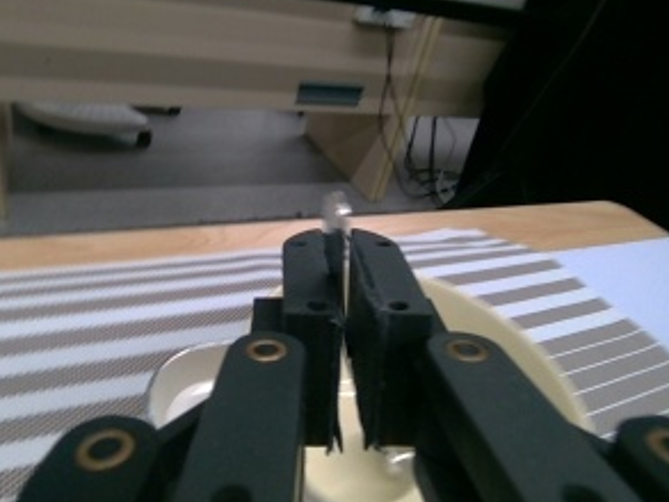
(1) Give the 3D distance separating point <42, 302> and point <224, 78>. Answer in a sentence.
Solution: The actual distance between point <42, 302> and point <224, 78> is close to 1.13 m.
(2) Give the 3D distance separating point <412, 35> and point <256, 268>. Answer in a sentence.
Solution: The actual distance between point <412, 35> and point <256, 268> is close to 1.28 m.
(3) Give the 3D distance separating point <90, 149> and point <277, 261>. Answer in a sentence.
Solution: The actual distance between point <90, 149> and point <277, 261> is close to 1.47 m.
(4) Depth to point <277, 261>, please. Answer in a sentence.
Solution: From where the picture was taken, point <277, 261> is about 0.34 m away.
